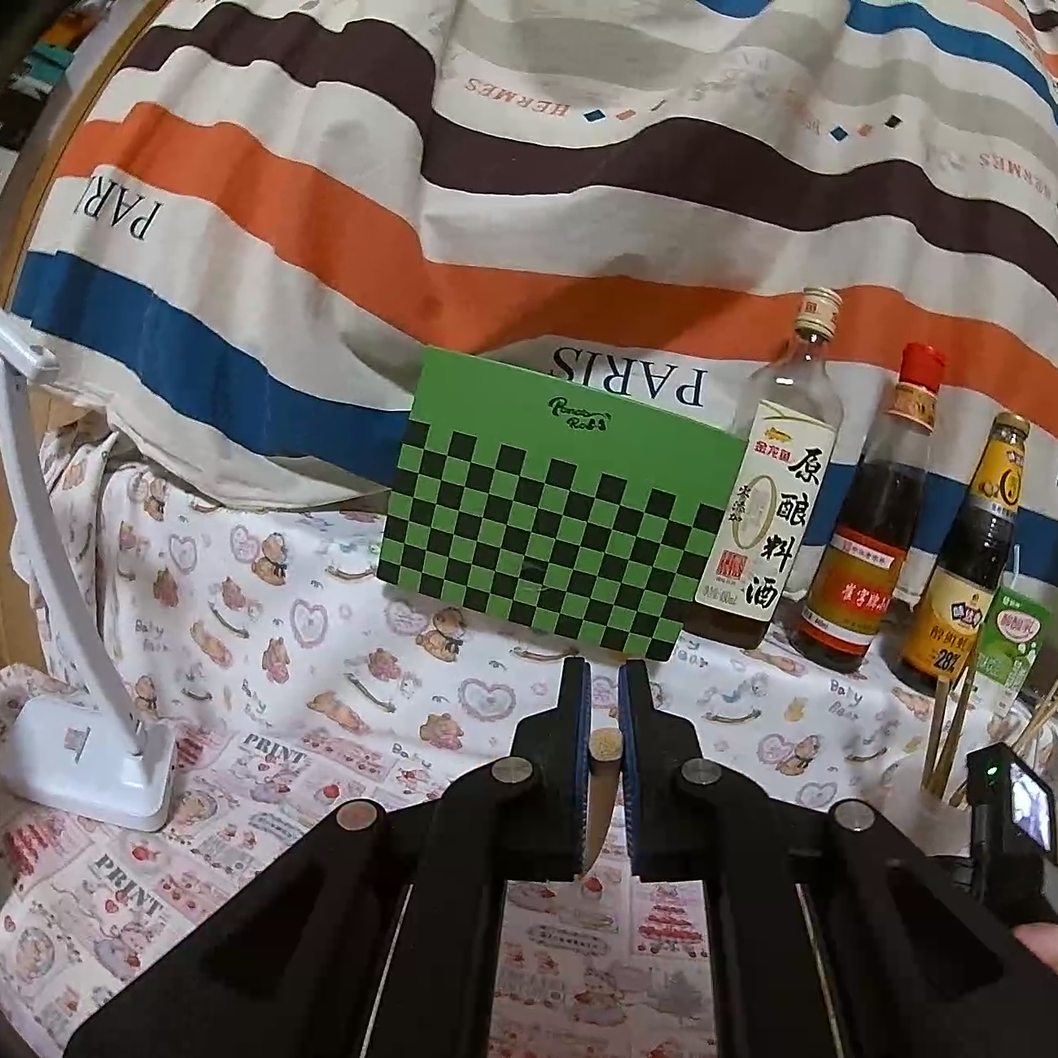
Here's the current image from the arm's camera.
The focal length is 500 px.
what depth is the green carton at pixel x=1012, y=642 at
33.0 cm

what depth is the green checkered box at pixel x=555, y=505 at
25.5 cm

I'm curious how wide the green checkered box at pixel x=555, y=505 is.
17.3 cm

